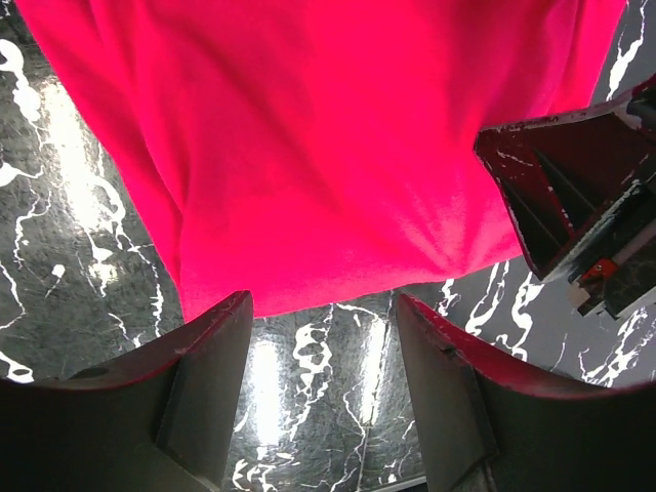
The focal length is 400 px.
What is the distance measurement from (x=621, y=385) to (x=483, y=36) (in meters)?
0.416

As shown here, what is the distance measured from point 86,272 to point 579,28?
26.5 cm

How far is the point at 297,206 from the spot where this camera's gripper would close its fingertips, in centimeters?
4.8

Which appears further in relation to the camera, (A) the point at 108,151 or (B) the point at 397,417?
(B) the point at 397,417

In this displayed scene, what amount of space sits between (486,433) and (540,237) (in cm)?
11.1

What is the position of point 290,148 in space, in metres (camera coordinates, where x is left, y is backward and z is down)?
(0.016, -0.166, -0.042)

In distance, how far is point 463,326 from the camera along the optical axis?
0.295 m

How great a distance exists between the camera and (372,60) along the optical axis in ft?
0.528

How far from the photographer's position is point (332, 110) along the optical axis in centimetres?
16.5

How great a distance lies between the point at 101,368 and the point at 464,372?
71 mm

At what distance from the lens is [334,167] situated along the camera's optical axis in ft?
0.572

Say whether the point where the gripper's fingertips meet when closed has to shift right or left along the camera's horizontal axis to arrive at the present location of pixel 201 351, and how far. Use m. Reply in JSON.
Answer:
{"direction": "left", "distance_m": 0.027}

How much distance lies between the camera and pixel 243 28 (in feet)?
0.472

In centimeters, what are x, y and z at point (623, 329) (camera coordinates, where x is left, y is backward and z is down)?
(-27.2, -36.5, 7.4)

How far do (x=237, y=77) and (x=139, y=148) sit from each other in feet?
0.165

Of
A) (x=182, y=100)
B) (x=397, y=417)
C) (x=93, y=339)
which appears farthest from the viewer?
(x=397, y=417)

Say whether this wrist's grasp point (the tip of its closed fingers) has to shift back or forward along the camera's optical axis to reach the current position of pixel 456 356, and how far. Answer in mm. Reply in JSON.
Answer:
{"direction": "back", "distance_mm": 62}

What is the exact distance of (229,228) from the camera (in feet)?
0.557

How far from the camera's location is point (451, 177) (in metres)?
0.191

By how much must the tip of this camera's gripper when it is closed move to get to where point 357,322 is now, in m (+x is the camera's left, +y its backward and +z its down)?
(-0.020, -0.112, 0.028)

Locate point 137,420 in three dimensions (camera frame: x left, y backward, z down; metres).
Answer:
(0.030, -0.061, 0.026)

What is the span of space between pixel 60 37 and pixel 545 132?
0.181m

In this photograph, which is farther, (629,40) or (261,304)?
(629,40)

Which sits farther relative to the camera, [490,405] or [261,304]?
[261,304]

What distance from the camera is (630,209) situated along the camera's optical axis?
0.120m

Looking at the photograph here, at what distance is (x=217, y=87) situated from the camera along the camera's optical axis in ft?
0.491

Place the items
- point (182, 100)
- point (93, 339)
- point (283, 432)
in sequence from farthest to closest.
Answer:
point (283, 432) → point (93, 339) → point (182, 100)
